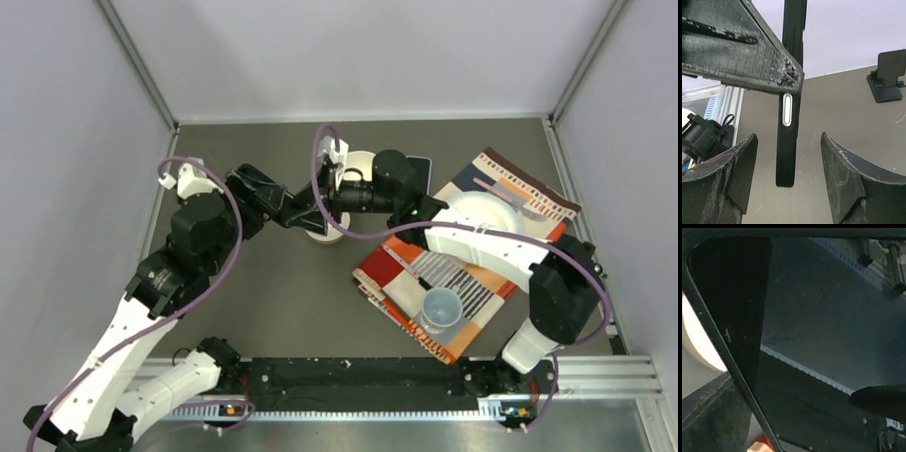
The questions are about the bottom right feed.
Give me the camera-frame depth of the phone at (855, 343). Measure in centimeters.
Roughly 10.8 centimeters from the viewpoint.

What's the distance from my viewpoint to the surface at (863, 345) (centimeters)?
10.9 centimeters from the camera.

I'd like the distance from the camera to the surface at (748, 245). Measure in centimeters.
Depth: 7.9 centimeters.

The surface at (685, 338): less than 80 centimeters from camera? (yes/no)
Yes

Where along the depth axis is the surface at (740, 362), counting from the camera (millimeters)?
Close to 120 millimeters.

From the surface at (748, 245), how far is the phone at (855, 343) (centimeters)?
Roughly 4.1 centimeters in a straight line.

